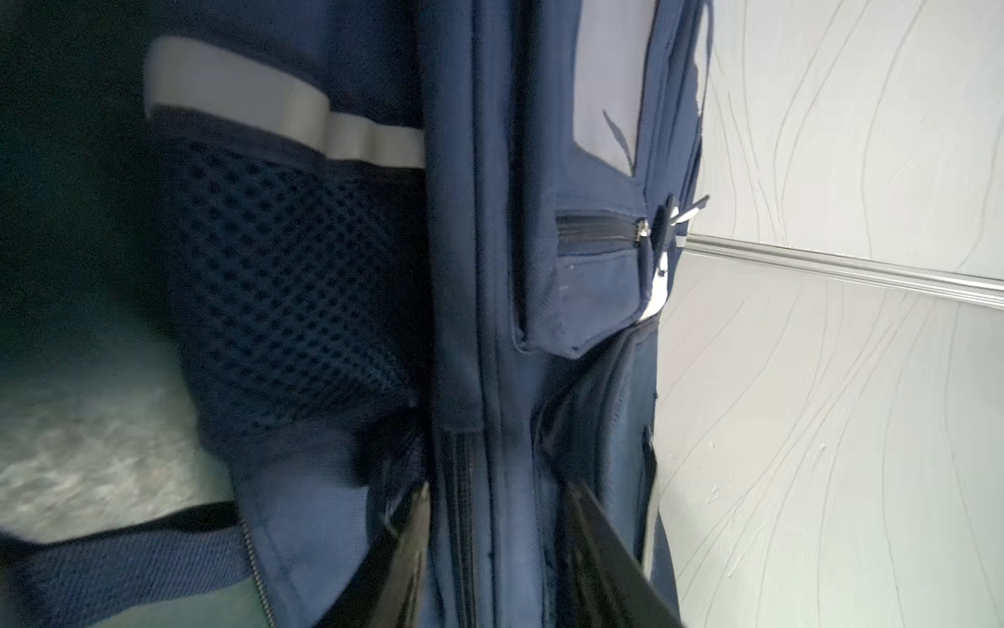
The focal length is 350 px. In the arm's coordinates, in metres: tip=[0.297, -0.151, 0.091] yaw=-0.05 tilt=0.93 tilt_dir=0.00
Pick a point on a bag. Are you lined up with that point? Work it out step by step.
Bag: at (430, 168)
Going straight down, the gripper lands at: (490, 504)
Offset right in the image: about 0.002 m
Offset up in the image: about 0.079 m
Image right, in the arm's axes = (cos(yaw), sin(yaw)) = (cos(-0.05), sin(-0.05)) = (0.999, -0.050)
Image up, in the arm's axes = (-sin(yaw), cos(yaw)) = (0.050, 0.999)
Move = offset right * image right + offset up * image up = 0.002 * (0.999, -0.050) + 0.079 * (0.050, 0.999) = (0.006, 0.079) m
Target = tip + move = (0.297, -0.151) + (0.006, 0.079) = (0.303, -0.072) m
Distance to move = sqrt(0.006^2 + 0.079^2) = 0.079 m
Lined up (within 0.02 m)? 0.079 >= 0.02, so no
